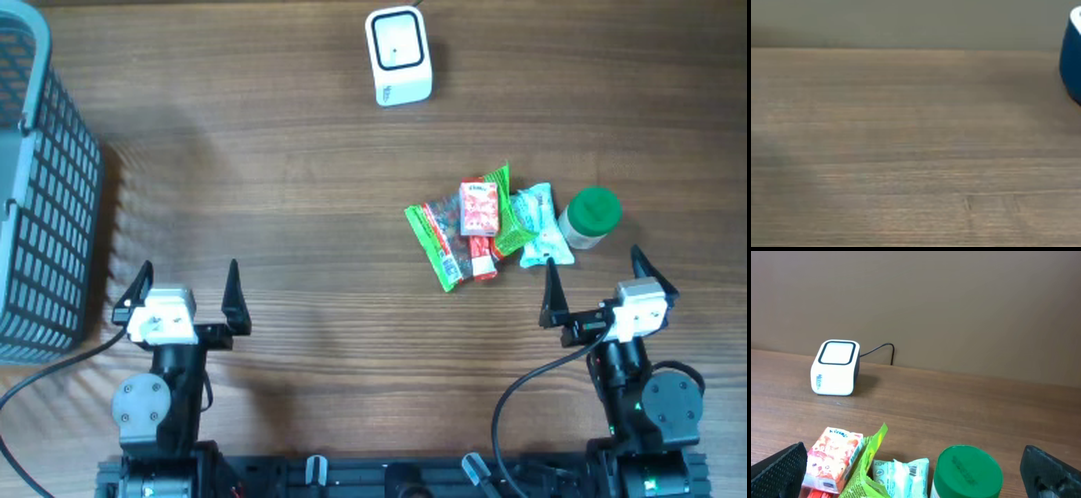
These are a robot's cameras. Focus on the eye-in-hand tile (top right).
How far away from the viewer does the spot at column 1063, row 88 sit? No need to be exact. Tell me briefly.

Approximately 0.55 meters.

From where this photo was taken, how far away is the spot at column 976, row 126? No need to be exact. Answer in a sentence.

I'd say 0.47 meters.

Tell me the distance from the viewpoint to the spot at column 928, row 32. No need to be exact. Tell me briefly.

Approximately 0.62 meters.

